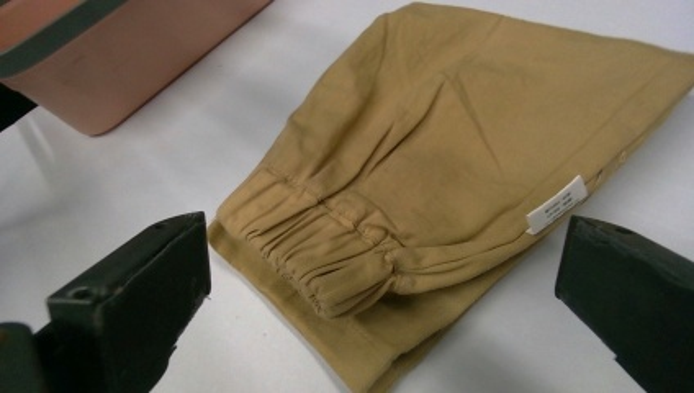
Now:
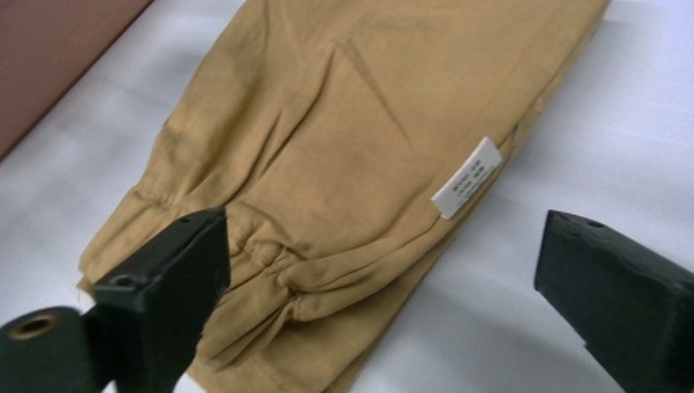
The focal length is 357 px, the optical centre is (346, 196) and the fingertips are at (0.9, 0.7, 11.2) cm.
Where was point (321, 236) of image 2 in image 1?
[422, 230]
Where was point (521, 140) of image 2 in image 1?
[601, 183]
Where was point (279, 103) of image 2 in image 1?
[391, 118]
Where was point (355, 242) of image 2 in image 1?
[448, 240]
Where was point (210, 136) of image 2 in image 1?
[331, 134]
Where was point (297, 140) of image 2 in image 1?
[402, 149]
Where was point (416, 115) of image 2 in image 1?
[508, 147]
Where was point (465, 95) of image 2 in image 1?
[556, 138]
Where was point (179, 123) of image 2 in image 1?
[304, 119]
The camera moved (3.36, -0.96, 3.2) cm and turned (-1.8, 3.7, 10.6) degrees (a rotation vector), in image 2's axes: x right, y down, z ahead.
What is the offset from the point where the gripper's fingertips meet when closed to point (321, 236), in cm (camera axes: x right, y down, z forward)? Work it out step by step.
Match in image 1: (422, 230)
Lens distortion: small
Corrected for the turn = (422, 230) rotated by (1.8, -3.7, -10.6) degrees = (402, 206)
Disparity in x = 402 - 321 = 81 px
Pixels from centre = 402 - 346 = 56 px
Depth = (focal length * move right - pixels from centre * move ahead) / disparity = (357 * 3.36 - 56 * 3.2) / 81 = (1199.52 - 179.2) / 81 = 1020.32 / 81 = 12.6 cm
Right of the camera = (x - centre x) * depth / focal length = (321 - 346) * 12.6 / 357 = -0.9 cm
Down from the camera = (y - centre y) * depth / focal length = (236 - 196) * 12.6 / 357 = 1.4 cm
Offset = (right, down, depth) - fingertips = (-0.9, 1.4, 12.6) - (0.9, 0.7, 11.2) = (-1.8, 0.7, 1.4) cm
Is that point where the fingertips would close? maybe
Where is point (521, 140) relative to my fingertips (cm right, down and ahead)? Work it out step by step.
Match in image 1: (601, 183)
Lens distortion: small
Corrected for the turn = (601, 183) rotated by (1.8, -3.7, -10.6) degrees = (561, 130)
Disparity in x = 561 - 521 = 40 px
Pixels from centre = 561 - 346 = 215 px
Depth = (focal length * move right - pixels from centre * move ahead) / disparity = (357 * 3.36 - 215 * 3.2) / 40 = (1199.52 - 688) / 40 = 511.52 / 40 = 12.8 cm
Right of the camera = (x - centre x) * depth / focal length = (521 - 346) * 12.8 / 357 = 6.3 cm
Down from the camera = (y - centre y) * depth / focal length = (140 - 196) * 12.8 / 357 = -2.0 cm
Offset = (right, down, depth) - fingertips = (6.3, -2.0, 12.8) - (0.9, 0.7, 11.2) = (5.4, -2.7, 1.6) cm
Is that point where the fingertips would close? no
